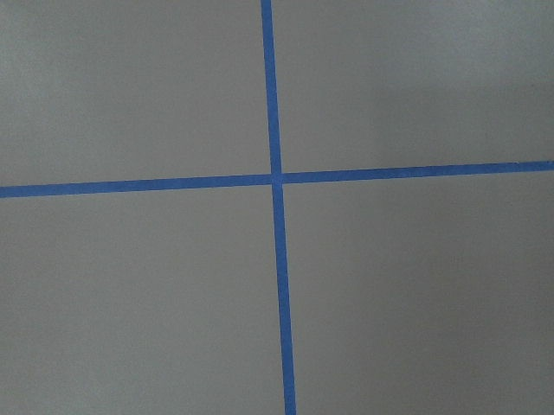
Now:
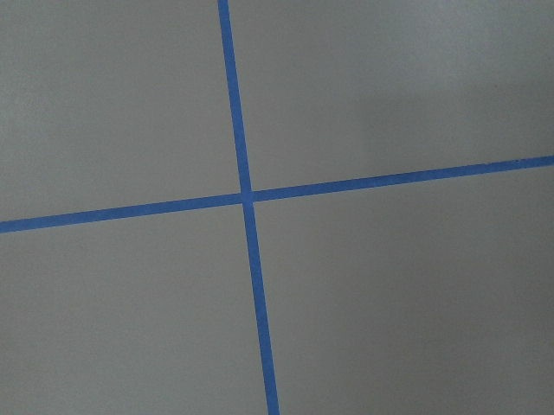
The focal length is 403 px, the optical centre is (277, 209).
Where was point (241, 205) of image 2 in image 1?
[270, 186]
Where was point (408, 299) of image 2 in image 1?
[429, 291]
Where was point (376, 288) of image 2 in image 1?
[399, 278]
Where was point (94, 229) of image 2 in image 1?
[124, 199]
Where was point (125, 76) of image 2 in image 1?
[163, 49]
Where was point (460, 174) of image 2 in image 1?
[491, 171]
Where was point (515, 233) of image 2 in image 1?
[540, 234]
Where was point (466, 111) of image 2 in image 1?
[500, 109]
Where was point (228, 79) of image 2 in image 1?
[266, 59]
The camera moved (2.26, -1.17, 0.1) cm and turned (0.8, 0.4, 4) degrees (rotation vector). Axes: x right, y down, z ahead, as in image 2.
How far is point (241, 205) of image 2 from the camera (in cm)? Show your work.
In image 1: (270, 186)
Lens distortion: small
Corrected for the turn = (270, 186) rotated by (-0.8, -0.4, -4) degrees = (266, 192)
Disparity in x = 266 - 241 = 25 px
Pixels from centre = 266 - 277 = -11 px
Depth = (focal length · move right - pixels from centre · move ahead) / disparity = (403 · 2.26 - (-11) · 0.1) / 25 = (910.78 - (-1.1)) / 25 = 911.88 / 25 = 36.5 cm
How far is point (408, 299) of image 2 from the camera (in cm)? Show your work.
In image 1: (429, 291)
Lens distortion: small
Corrected for the turn = (429, 291) rotated by (-0.8, -0.4, -4) degrees = (432, 286)
Disparity in x = 432 - 408 = 24 px
Pixels from centre = 432 - 277 = 155 px
Depth = (focal length · move right - pixels from centre · move ahead) / disparity = (403 · 2.26 - 155 · 0.1) / 24 = (910.78 - 15.5) / 24 = 895.28 / 24 = 37.3 cm
